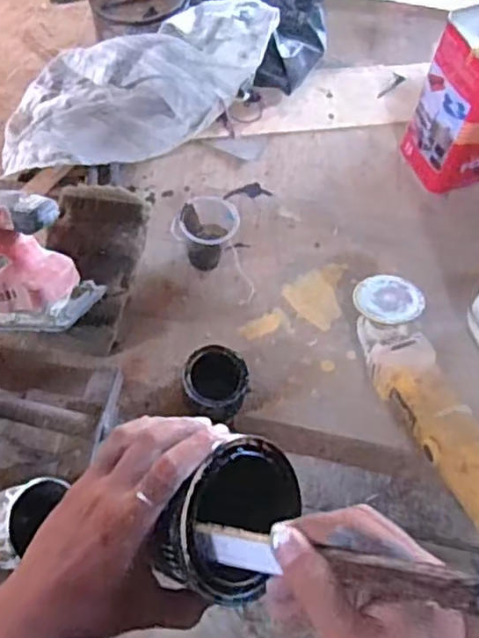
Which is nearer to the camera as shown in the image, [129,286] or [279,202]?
[129,286]

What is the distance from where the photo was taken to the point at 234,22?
89.8 cm

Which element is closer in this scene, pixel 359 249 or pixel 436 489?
pixel 436 489

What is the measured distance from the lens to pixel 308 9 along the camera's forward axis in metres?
1.009

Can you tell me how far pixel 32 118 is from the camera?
2.992 ft

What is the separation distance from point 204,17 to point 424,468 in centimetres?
68.0

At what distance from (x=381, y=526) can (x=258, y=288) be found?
48.0cm

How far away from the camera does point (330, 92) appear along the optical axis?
100.2cm

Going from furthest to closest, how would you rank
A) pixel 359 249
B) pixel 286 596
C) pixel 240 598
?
pixel 359 249 > pixel 240 598 > pixel 286 596

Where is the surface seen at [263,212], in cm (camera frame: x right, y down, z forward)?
(3.2, -15.1, 90.4)

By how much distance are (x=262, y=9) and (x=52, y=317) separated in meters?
0.548

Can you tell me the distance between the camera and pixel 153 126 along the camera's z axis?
94.0cm

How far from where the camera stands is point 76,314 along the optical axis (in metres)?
0.718

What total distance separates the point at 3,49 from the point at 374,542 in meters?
2.050

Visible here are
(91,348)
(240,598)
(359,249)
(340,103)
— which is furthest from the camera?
(340,103)

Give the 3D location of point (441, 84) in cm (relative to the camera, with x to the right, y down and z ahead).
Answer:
(25.2, -29.4, 81.0)

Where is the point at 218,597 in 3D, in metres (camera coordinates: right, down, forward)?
(-0.016, 0.185, 0.462)

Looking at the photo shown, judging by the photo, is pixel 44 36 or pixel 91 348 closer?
pixel 91 348

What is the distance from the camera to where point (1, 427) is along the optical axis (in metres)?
0.712

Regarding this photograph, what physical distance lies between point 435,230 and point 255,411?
35.9 cm

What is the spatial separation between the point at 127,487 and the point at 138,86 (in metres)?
0.679

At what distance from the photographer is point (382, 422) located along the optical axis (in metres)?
0.779

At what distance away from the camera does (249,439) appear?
0.481 metres
